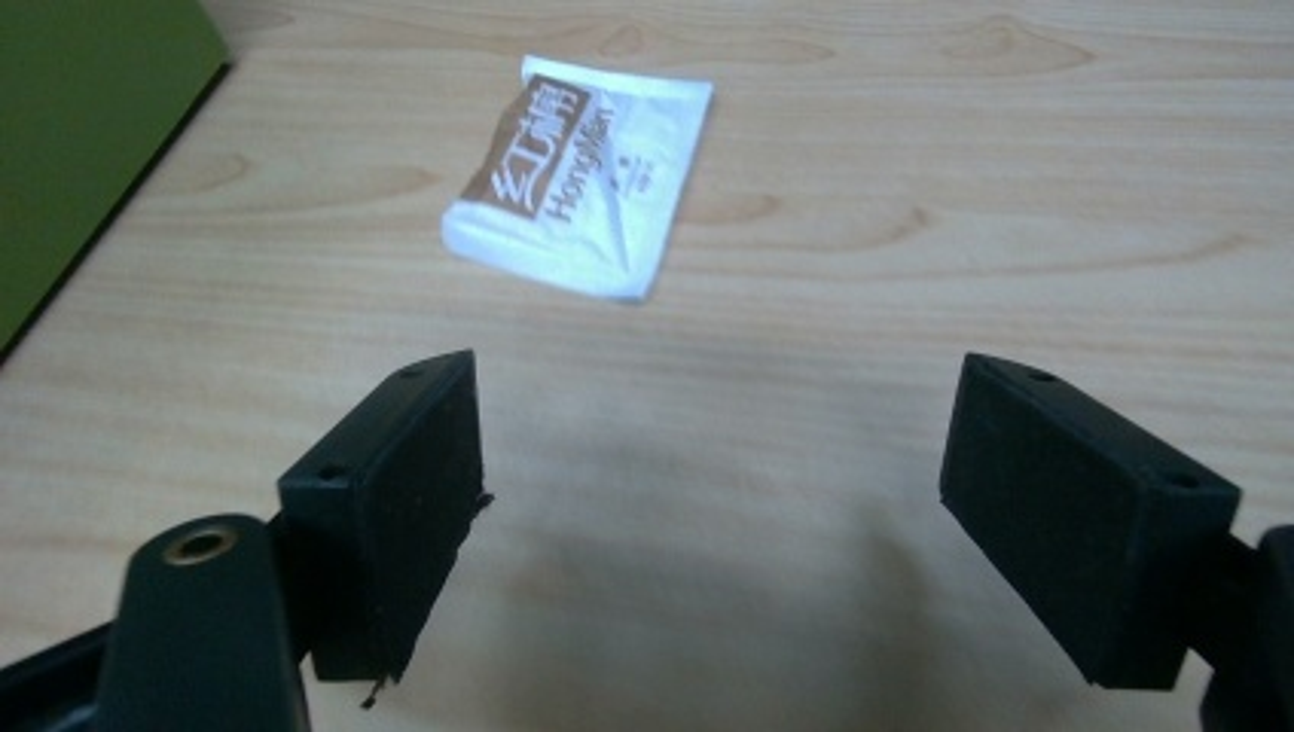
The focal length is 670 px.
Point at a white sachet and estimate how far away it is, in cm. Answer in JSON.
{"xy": [584, 172], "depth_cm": 15.5}
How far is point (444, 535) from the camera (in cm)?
8.3
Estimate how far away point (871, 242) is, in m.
0.146
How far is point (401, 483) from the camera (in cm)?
7.2
